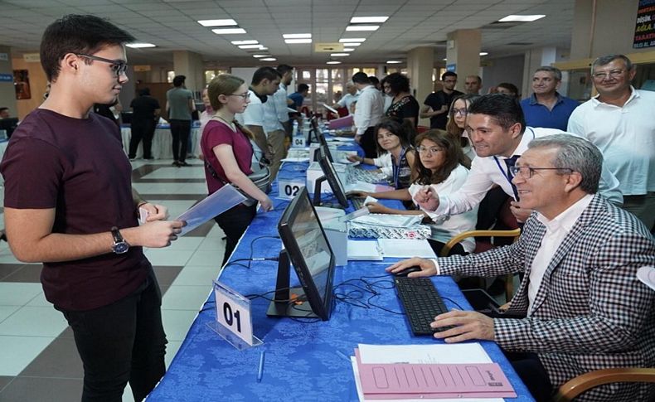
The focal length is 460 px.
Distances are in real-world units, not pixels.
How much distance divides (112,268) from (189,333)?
282mm

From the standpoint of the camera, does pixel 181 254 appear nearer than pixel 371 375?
No

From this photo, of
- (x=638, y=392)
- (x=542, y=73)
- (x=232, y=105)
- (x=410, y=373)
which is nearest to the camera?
(x=410, y=373)

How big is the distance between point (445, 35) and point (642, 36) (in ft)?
22.1

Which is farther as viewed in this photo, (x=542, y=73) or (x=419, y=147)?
(x=542, y=73)

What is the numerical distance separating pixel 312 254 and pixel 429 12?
7587mm

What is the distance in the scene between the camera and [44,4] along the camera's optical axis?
6.64 m

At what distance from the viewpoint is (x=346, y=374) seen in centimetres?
112

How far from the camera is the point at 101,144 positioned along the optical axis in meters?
1.26

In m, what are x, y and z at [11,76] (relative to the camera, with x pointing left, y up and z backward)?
(7.96, 3.13, -11.65)

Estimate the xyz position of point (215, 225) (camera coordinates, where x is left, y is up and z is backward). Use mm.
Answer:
(1133, -253, -4703)

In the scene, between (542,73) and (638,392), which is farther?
(542,73)

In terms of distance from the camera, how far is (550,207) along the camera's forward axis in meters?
1.39

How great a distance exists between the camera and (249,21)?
8422 millimetres

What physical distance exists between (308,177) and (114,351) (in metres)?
1.91

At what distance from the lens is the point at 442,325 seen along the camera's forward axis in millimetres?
1274

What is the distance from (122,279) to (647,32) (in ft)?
17.1

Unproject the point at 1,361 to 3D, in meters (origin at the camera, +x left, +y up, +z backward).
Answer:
(1.61, -0.80, -2.29)

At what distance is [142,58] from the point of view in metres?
16.0

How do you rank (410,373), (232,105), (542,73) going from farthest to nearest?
(542,73), (232,105), (410,373)

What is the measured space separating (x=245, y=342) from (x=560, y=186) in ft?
3.28

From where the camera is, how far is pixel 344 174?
3613 mm

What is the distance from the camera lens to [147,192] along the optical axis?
20.8ft
